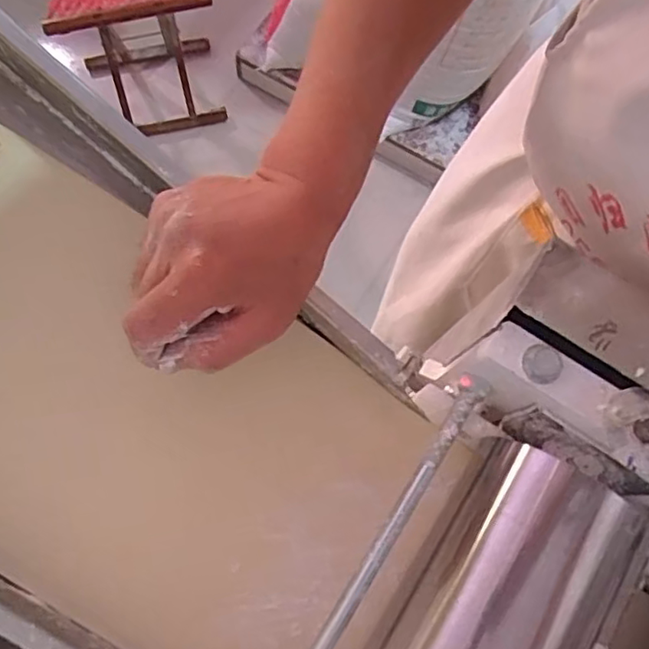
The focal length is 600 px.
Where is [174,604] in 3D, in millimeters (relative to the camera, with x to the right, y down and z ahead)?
(-93, 171, 374)

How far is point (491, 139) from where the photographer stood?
1.769ft

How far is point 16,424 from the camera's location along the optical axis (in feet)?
1.237

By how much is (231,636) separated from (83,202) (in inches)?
11.55

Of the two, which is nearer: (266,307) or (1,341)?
(266,307)

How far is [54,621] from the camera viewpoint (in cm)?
34.6

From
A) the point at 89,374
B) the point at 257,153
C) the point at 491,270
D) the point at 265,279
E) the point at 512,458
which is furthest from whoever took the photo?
the point at 257,153

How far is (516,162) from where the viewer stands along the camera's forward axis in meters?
0.494

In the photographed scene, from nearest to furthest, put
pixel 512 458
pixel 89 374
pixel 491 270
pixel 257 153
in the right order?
pixel 512 458
pixel 89 374
pixel 491 270
pixel 257 153

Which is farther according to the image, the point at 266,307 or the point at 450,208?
the point at 450,208

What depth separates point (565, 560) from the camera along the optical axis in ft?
1.066

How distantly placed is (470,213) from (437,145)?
3.663 ft

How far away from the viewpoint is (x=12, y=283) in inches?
15.24

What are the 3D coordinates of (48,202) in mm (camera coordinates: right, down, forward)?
(-182, -81, 389)

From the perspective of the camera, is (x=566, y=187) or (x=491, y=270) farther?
(x=491, y=270)

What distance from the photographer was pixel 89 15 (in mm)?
1216

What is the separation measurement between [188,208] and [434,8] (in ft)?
0.633

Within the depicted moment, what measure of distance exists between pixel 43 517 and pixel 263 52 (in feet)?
5.099

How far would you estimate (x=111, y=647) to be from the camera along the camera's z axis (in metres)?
0.343

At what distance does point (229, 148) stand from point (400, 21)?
57.37 inches

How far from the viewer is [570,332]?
1.082 ft

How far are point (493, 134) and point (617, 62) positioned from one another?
0.280 metres

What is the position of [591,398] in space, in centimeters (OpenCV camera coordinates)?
(14.0, 3.9, 32.7)
